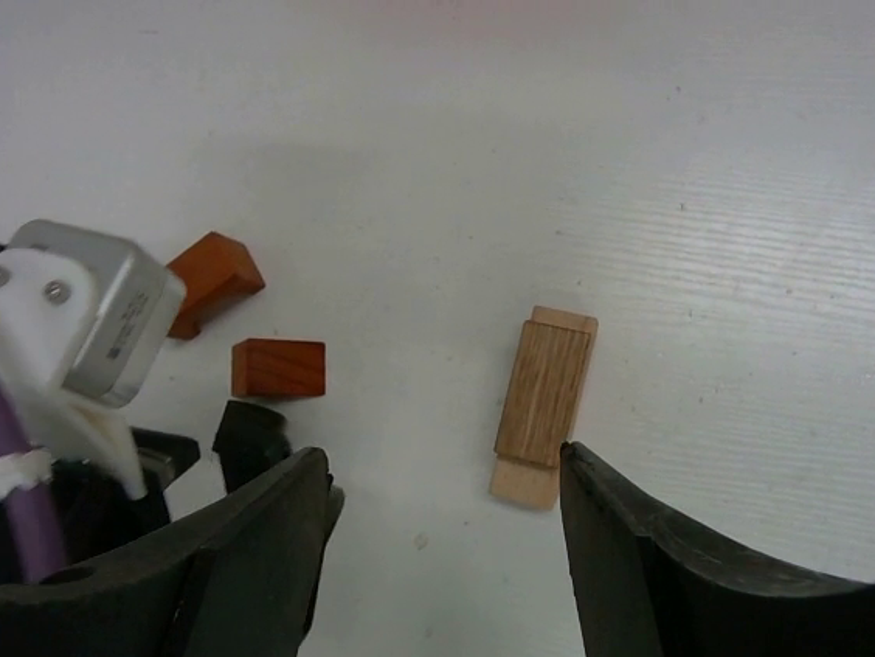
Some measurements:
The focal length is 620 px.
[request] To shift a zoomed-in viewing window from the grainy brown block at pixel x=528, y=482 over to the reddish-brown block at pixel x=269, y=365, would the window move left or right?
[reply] left
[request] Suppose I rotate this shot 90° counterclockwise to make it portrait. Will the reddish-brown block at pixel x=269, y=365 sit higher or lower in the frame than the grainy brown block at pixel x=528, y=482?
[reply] lower
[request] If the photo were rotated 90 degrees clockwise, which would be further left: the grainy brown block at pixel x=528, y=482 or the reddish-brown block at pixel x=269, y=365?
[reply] the grainy brown block
